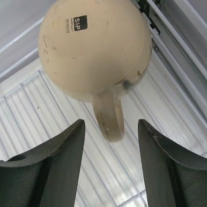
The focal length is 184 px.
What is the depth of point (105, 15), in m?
0.129
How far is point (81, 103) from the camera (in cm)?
24.4
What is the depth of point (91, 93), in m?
0.140
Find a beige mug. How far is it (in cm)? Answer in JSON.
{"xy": [92, 40], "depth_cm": 13.0}
